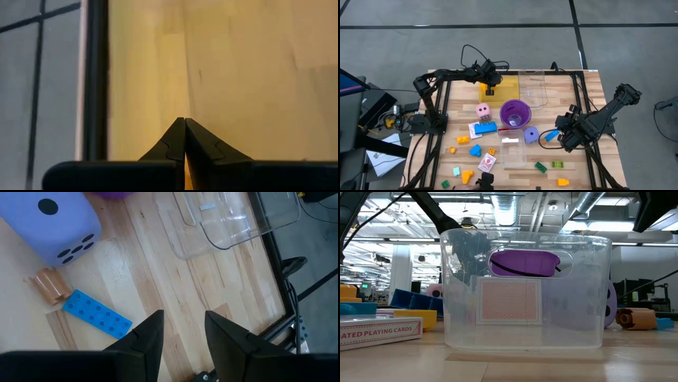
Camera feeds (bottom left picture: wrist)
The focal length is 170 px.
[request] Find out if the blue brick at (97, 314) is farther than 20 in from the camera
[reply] no
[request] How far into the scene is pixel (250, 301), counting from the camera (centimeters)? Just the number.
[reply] 40.4
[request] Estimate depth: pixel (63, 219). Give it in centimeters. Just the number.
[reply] 17.9
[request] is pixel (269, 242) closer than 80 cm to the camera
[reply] yes
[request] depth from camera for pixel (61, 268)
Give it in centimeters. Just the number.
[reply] 24.4
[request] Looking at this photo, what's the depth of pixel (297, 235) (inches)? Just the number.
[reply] 82.0
